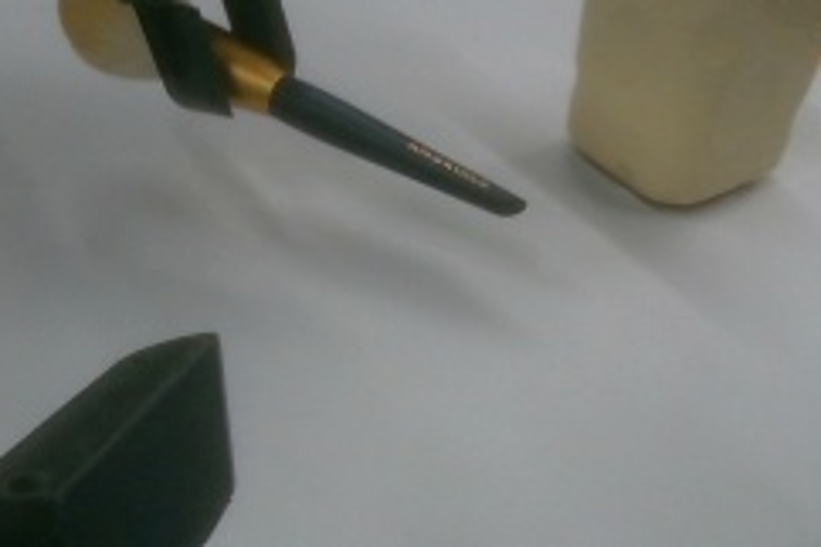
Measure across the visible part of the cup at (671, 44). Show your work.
True size ≈ 9.4 cm
Edges: (580, 29), (811, 68)
Apparent size = sqrt((811 - 580)^2 + (68 - 29)^2) = 234 px
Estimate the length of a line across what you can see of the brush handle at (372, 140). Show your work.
True size ≈ 10.1 cm
Edges: (272, 90), (518, 213)
Apparent size = sqrt((518 - 272)^2 + (213 - 90)^2) = 275 px
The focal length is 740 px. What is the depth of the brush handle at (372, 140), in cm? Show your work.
Distance = focal length * true size / apparent size = 740 * 10.1 / 275 = 27.2 cm
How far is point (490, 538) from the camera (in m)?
0.205
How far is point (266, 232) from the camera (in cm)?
29.9
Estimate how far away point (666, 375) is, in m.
0.253
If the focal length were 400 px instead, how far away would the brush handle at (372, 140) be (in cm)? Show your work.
Distance = focal length * true size / apparent size = 400 * 10.1 / 275 = 14.7 cm
